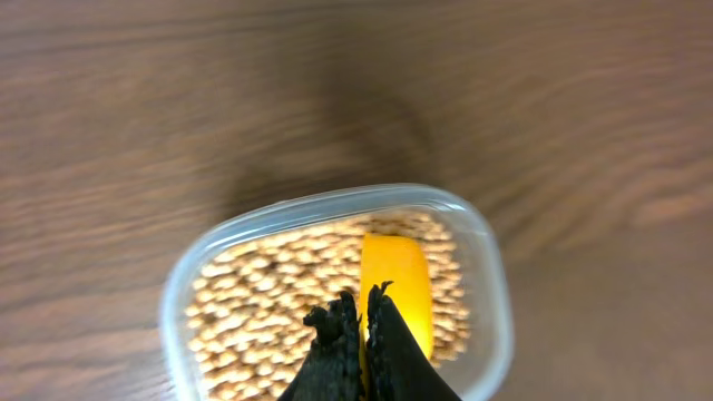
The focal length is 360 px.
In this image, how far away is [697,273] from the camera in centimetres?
28.0

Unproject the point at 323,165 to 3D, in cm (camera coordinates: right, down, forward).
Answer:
(-1.9, -2.2, 23.8)

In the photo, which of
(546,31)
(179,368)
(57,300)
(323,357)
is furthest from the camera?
(546,31)

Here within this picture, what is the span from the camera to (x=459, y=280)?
20.1cm

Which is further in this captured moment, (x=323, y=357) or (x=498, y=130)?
(x=498, y=130)

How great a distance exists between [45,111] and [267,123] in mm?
130

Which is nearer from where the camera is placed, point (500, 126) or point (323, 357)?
point (323, 357)

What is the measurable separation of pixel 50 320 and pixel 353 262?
185 millimetres

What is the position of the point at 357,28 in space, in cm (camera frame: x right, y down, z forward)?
(0.3, -11.4, 24.2)

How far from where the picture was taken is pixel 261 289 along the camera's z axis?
0.179 metres

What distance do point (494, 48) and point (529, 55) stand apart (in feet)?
0.092

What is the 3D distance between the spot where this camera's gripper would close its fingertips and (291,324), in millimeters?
99

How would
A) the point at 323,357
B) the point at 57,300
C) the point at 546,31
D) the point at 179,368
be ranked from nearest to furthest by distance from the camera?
the point at 323,357
the point at 179,368
the point at 57,300
the point at 546,31

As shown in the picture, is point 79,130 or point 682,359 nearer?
point 79,130

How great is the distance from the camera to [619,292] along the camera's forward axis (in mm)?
270

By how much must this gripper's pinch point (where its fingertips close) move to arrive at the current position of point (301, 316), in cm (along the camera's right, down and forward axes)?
(-2.6, 2.6, 9.1)

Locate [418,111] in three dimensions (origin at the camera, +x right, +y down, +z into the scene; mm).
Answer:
(45, -59, 248)

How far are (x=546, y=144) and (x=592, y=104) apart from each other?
49 millimetres

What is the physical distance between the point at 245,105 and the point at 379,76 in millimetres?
90

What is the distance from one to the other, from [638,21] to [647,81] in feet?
0.152

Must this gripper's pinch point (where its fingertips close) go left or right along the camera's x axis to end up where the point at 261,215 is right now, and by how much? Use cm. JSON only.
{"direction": "left", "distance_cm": 4.2}

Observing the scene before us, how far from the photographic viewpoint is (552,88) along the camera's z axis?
26.3cm

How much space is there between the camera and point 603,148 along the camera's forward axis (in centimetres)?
26.9

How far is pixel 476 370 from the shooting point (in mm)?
183

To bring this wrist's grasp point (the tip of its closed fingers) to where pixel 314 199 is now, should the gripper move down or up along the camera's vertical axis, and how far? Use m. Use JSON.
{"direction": "up", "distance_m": 0.034}

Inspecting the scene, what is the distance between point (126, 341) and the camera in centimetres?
22.0

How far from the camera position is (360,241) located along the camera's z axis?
0.198 metres
